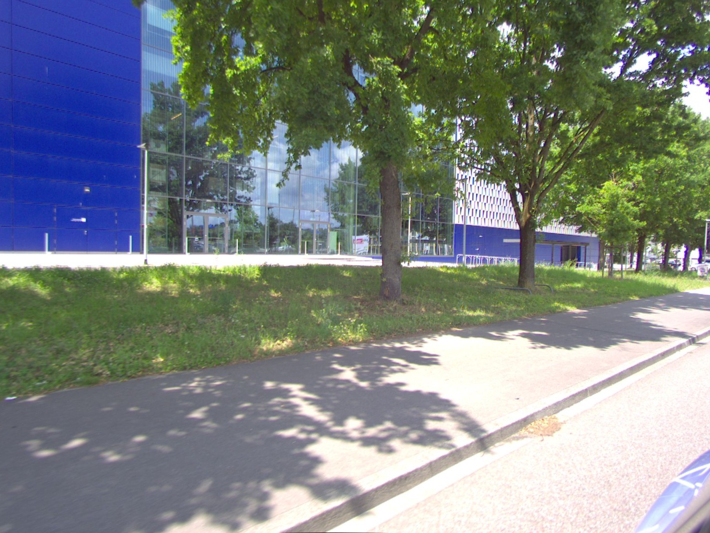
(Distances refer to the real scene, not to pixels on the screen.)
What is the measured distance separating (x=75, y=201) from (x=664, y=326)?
73.7 feet

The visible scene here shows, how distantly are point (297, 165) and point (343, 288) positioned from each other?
4.15 meters

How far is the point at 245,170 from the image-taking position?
136ft

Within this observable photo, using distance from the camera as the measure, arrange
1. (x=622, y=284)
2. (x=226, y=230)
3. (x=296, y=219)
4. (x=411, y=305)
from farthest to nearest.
(x=296, y=219)
(x=226, y=230)
(x=622, y=284)
(x=411, y=305)

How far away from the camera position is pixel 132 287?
8.82 m

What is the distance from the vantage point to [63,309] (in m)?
7.09

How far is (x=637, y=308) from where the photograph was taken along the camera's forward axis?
13.3 meters

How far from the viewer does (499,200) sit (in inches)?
1890

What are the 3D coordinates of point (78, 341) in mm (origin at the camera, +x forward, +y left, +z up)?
(5516, 3559, -926)

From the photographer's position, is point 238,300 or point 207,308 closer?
point 207,308

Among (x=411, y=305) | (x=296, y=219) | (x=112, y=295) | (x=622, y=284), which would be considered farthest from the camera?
(x=296, y=219)

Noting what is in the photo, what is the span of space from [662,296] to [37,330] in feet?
64.2

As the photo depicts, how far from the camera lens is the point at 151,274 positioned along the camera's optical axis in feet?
35.2

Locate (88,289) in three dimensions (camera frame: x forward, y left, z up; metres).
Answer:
(9.10, 5.67, -0.47)

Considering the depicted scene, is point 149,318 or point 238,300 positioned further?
point 238,300

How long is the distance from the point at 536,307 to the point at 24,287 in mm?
11605

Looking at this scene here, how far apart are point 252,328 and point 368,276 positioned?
8.51 meters

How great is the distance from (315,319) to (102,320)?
139 inches

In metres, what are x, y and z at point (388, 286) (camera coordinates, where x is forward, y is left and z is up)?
(11.17, -0.83, -0.48)

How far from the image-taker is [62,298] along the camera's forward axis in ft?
26.0

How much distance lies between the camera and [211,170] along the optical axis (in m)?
34.4

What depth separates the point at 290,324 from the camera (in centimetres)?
763

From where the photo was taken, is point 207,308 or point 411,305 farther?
point 411,305
